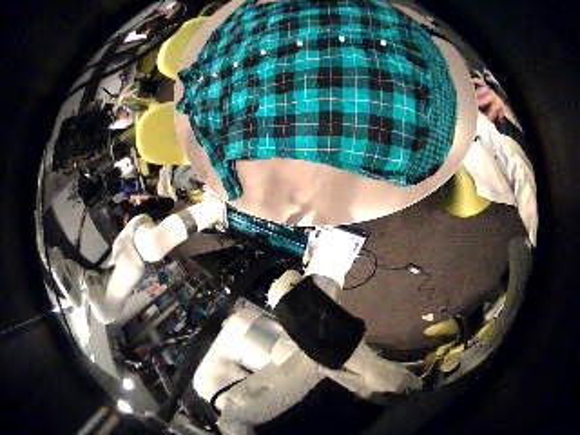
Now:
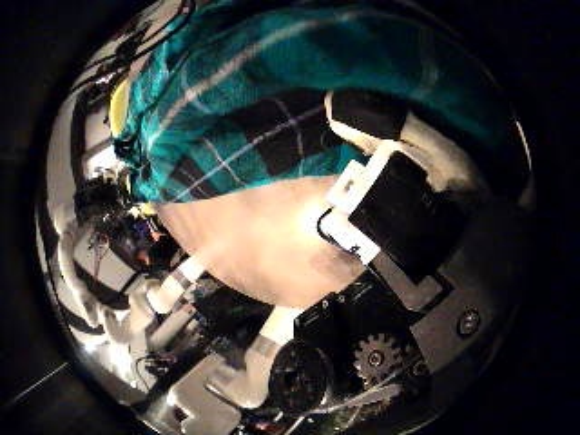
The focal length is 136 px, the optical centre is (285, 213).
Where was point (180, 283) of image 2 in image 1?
[185, 226]
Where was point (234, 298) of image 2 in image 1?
[252, 252]
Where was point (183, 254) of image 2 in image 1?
hidden
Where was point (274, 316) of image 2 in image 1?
[320, 257]
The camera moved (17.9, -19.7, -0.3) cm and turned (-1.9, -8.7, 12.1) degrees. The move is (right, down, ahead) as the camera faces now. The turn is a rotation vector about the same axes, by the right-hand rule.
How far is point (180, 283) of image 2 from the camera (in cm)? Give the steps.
Match in image 1: (185, 226)
Lens distortion: too large to triangulate
Depth by eye ≈ 42.7 cm
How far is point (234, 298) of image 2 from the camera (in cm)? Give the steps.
Match in image 1: (252, 252)
Lens distortion: too large to triangulate
Depth by eye ≈ 45.2 cm
